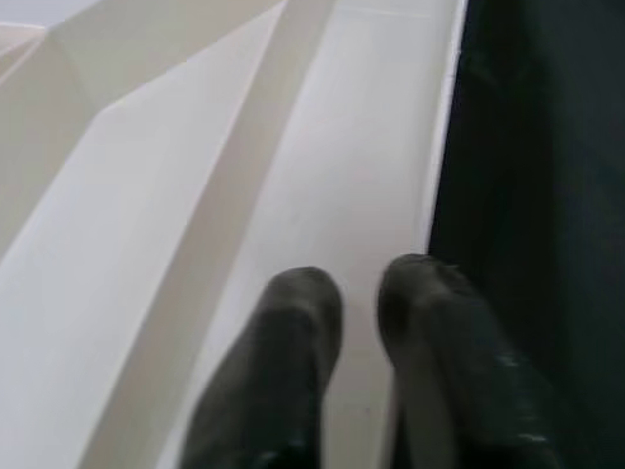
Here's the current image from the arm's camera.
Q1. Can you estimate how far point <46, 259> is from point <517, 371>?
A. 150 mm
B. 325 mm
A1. A. 150 mm

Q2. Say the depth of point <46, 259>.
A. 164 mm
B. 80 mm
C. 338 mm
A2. A. 164 mm

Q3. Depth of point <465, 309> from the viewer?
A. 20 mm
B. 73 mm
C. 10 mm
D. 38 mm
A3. B. 73 mm

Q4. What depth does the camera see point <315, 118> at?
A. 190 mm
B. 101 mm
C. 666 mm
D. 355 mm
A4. A. 190 mm

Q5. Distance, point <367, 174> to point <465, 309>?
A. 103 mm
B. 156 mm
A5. A. 103 mm

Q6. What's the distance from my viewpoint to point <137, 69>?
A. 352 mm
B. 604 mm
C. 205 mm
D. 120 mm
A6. C. 205 mm

